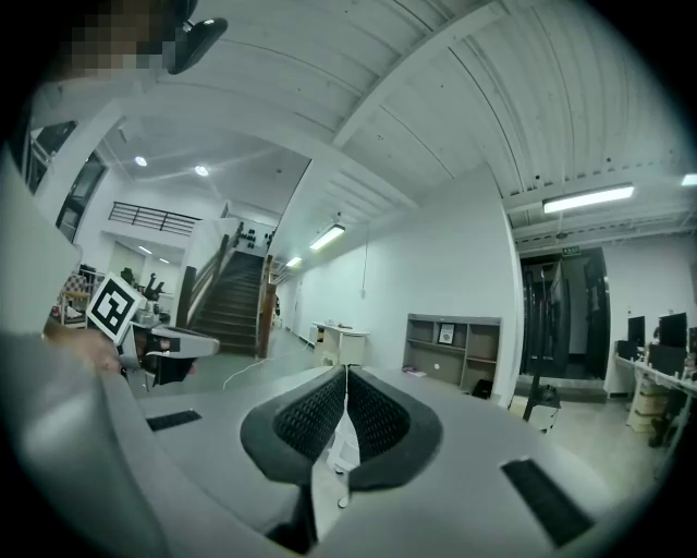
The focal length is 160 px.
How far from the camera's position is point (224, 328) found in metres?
2.672

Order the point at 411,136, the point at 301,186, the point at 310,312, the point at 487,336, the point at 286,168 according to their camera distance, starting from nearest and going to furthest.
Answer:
1. the point at 487,336
2. the point at 411,136
3. the point at 301,186
4. the point at 286,168
5. the point at 310,312

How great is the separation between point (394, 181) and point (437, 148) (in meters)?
0.599

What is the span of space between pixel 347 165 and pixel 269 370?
2825 millimetres

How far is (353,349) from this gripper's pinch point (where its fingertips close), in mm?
1999

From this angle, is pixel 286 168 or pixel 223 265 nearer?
pixel 286 168

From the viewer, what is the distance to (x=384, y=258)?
7.679 ft

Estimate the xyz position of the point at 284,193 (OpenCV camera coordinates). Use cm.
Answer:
(-120.0, -167.9, 275.7)

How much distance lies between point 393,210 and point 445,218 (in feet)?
3.085

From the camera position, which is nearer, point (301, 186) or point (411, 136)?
point (411, 136)

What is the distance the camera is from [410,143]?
129.4cm

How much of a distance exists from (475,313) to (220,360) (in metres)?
3.228

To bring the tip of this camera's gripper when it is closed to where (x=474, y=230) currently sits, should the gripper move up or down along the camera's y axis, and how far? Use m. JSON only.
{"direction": "up", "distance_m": 0.551}

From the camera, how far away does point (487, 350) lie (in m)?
1.043

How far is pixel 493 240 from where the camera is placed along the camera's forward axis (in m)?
1.141

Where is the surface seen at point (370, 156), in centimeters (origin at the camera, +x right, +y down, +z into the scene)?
(24.6, -138.6, 153.4)

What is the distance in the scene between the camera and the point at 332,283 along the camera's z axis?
3.569m

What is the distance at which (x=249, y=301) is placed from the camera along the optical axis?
11.303ft

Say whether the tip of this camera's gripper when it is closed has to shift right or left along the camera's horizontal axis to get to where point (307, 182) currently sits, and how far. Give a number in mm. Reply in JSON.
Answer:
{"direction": "left", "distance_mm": 482}

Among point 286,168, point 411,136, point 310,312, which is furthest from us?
point 310,312

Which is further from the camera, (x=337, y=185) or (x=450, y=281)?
(x=337, y=185)

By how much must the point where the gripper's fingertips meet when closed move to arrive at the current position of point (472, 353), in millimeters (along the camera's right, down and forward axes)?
(1053, 550, 1024)

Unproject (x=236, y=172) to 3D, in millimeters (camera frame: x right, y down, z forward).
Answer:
(-1919, -1889, 2186)

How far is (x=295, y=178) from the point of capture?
93.62 inches

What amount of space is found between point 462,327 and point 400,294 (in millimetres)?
841

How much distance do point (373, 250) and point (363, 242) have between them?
0.364 metres

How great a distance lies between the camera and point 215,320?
8.755 feet
